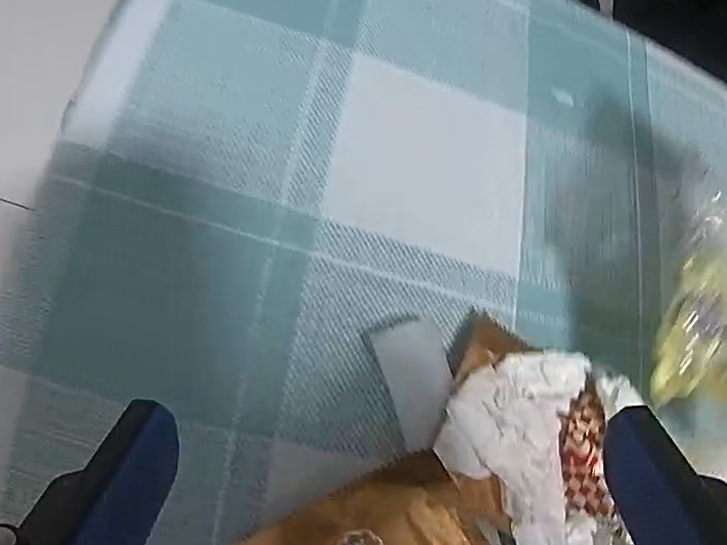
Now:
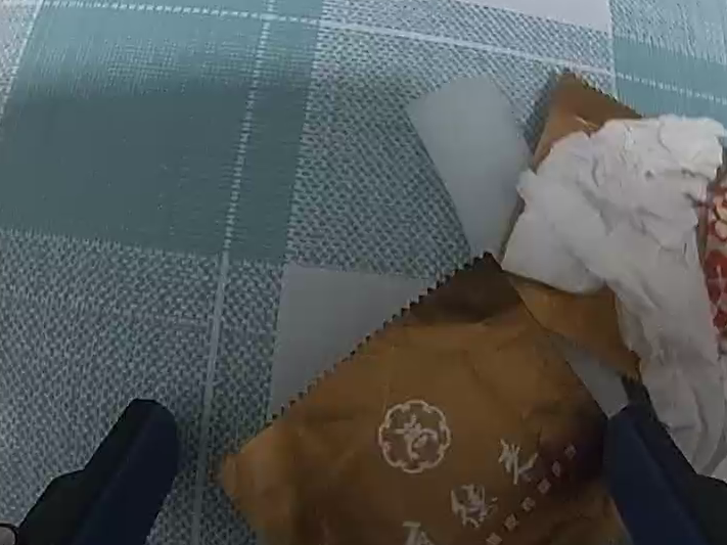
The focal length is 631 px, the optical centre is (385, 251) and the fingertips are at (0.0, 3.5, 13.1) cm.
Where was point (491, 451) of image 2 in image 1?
out of view
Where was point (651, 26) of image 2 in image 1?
[549, 271]
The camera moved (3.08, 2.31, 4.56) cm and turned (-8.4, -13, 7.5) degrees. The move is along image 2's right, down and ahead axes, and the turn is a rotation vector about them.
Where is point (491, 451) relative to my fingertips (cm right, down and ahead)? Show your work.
Match in image 1: out of view, so can't triangulate
Estimated depth: about 9.8 cm
Right of the camera: about 1.7 cm
Down from the camera: about 3.3 cm
Offset = (right, down, depth) - fingertips = (1.7, 3.3, 9.8) - (0.0, 3.5, 13.1) = (1.7, -0.2, -3.3) cm
Between the fingers? maybe
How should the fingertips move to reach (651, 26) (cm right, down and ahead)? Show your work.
Match in image 1: (549, 271)
Lens distortion: too large to triangulate
Estimated depth: about 13.6 cm
Right of the camera: about 6.5 cm
Down from the camera: about -5.5 cm
Offset = (right, down, depth) - fingertips = (6.5, -5.5, 13.6) - (0.0, 3.5, 13.1) = (6.5, -9.0, 0.5) cm
Between the fingers? no
